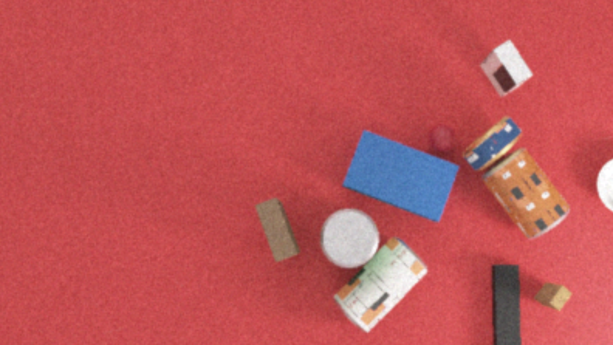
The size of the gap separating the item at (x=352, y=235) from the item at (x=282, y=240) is 3 cm.
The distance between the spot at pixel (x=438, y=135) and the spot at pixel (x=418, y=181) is 7 cm.
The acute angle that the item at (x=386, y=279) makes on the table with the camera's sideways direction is 44 degrees.
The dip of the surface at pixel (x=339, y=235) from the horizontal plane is 0 degrees.
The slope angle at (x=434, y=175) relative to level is 0 degrees.
